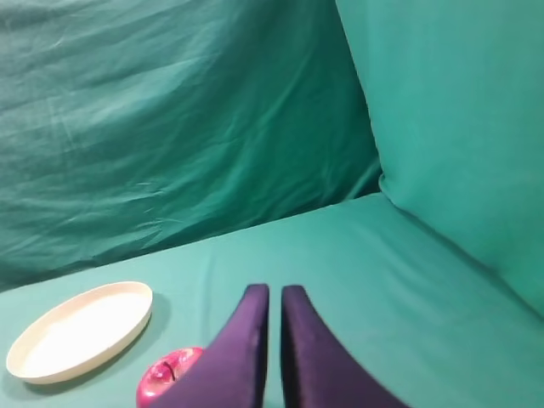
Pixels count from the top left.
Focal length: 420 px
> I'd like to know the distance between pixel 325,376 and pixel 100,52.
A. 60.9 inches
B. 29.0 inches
B.
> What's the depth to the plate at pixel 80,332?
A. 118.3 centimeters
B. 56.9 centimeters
B.
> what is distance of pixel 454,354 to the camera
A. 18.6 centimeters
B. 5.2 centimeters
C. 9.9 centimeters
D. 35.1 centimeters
D.
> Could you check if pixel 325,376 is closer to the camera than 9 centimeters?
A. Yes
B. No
A.
